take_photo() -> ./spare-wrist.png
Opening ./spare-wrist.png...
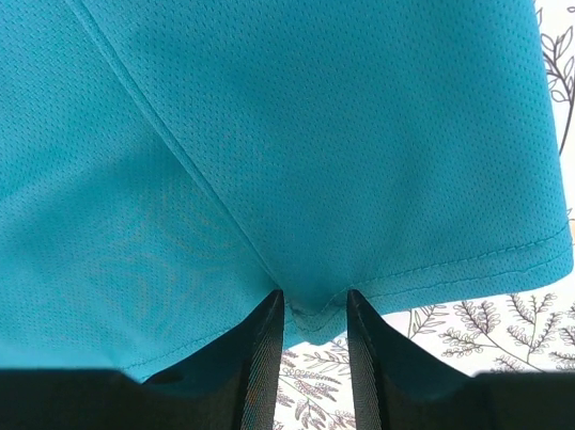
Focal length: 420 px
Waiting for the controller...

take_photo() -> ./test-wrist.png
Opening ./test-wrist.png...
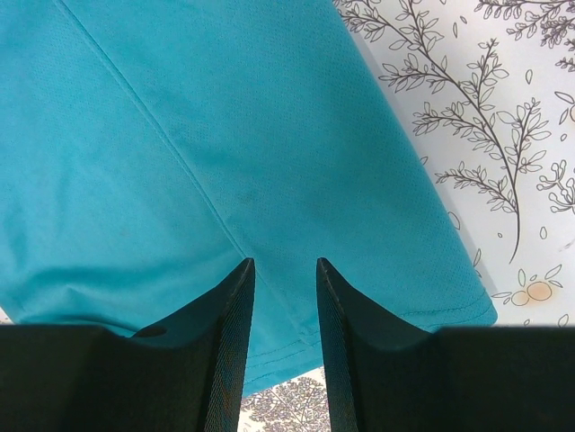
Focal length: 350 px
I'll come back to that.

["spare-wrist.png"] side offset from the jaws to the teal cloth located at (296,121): left 0.4 centimetres
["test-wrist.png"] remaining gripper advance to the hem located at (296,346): 0.7 centimetres
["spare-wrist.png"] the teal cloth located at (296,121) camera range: 11.4 centimetres
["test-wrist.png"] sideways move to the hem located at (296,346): right 0.8 centimetres
